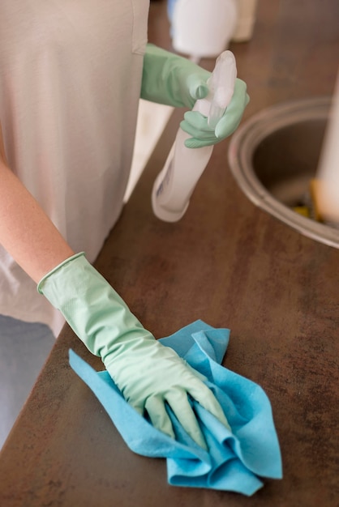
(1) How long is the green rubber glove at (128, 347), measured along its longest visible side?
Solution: 30.9 centimetres
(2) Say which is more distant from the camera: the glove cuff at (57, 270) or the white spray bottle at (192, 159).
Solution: the white spray bottle
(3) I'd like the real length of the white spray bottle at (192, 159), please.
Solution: 27.8 centimetres
